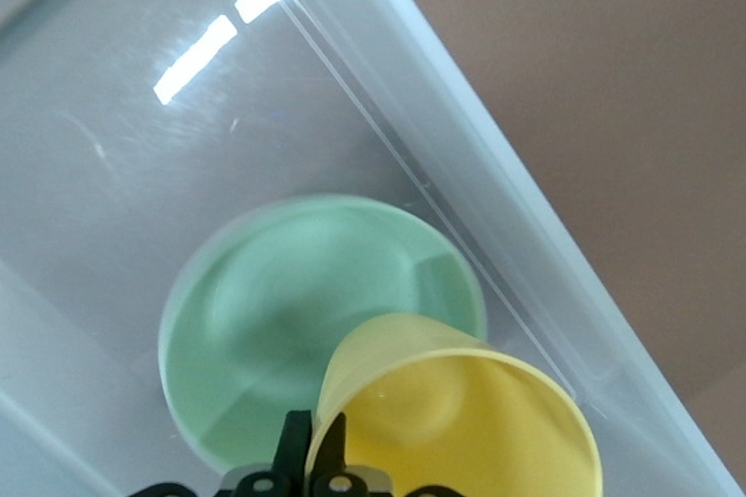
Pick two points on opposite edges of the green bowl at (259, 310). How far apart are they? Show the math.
Actual size ≈ 13.3 cm
Opposite edges: (164, 390), (441, 234)
Size in pixels = √((441 − 164)² + (390 − 234)²) = 318 px
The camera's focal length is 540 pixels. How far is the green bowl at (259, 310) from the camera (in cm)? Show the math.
Depth = focal length × actual size / size in pixels = 540 × 13.3 / 318 = 22.6 cm
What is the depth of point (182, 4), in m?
0.207
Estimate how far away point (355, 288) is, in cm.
23.2
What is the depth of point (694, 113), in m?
0.242
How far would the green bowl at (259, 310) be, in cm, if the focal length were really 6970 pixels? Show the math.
Depth = focal length × actual size / size in pixels = 6970 × 13.3 / 318 = 291.5 cm
